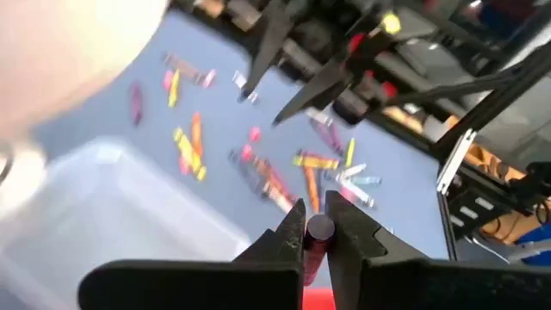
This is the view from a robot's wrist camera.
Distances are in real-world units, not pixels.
Prompt: how far is it point x=167, y=109 to point x=473, y=45
Response: About 3695 mm

Prompt: Find the distance between point x=167, y=109 and the camera.
Response: About 430 mm

Prompt: what is distance of point x=174, y=296 to the camera
Response: About 37 mm

